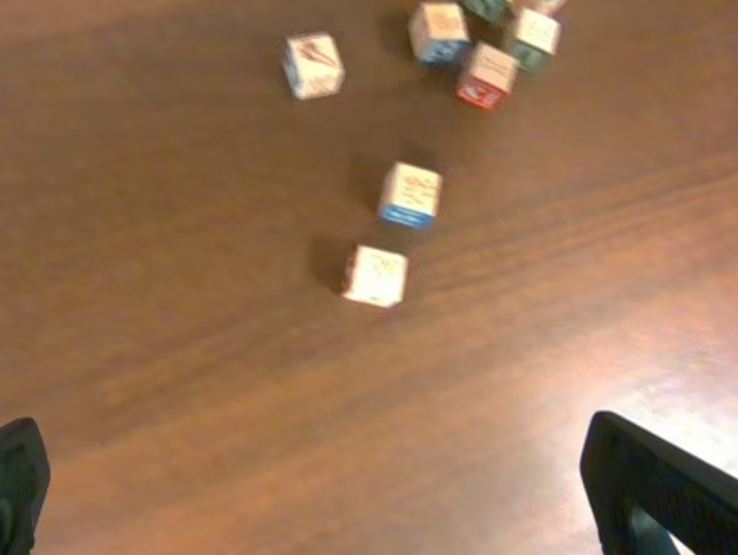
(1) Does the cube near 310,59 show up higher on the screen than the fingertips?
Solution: Yes.
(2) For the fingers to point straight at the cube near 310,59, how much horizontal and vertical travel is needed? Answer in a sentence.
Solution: Relative to where the gripper currently aims, the cube near 310,59 lies 0.5 cm to the left and 2.6 cm up.
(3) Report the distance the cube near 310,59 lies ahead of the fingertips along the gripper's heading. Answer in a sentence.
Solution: Projected onto the approach axis, the distance from the fingertips to the cube near 310,59 comes to 32.6 cm.
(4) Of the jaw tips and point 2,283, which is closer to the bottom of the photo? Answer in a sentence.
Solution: The jaw tips are nearer the bottom of the photo than point 2,283.
